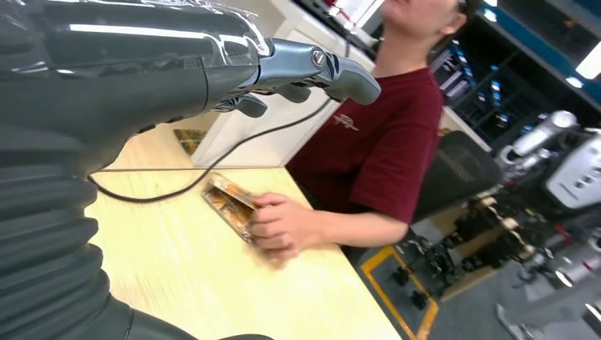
(1) For this image, determine the depth of pixel 386,203. Measure in mm. Say it as you would aloud.
Solution: five hundred three millimetres
(2) is pixel 407,162 closer than 800 millimetres to the camera
Solution: yes
(3) Please estimate how far pixel 386,203 lies from pixel 407,162. Measure in mm. Say it as you would aloud.
Solution: eighty-two millimetres
